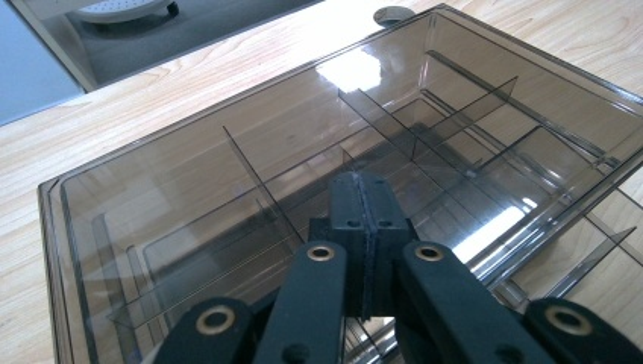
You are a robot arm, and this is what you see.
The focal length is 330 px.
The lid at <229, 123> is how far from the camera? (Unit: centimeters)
16.4cm.
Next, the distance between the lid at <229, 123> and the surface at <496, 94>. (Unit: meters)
0.143m.
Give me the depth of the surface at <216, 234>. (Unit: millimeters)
221mm.
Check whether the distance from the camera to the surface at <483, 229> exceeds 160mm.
Yes.
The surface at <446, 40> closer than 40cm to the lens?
Yes.
